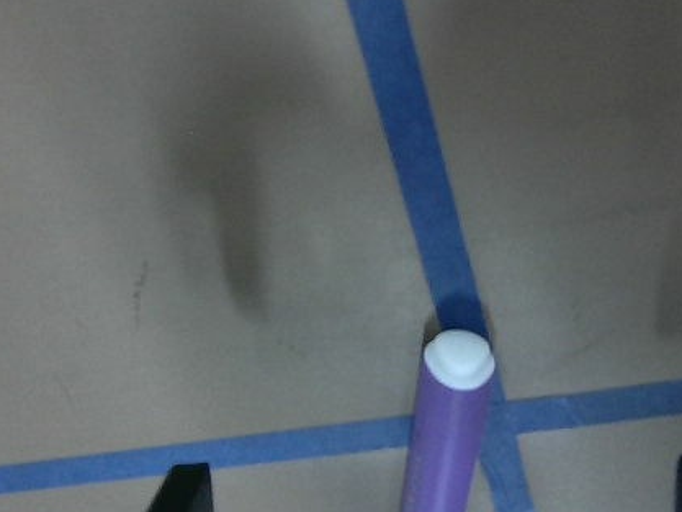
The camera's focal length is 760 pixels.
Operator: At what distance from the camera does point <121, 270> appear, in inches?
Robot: It's roughly 6.9 inches from the lens.
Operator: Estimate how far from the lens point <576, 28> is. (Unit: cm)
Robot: 13.3 centimetres, roughly.
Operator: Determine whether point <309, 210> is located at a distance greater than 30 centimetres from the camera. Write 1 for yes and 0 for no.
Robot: 0
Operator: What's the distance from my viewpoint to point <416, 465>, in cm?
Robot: Approximately 17.8 centimetres.
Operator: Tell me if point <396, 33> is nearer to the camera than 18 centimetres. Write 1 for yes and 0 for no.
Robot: 1
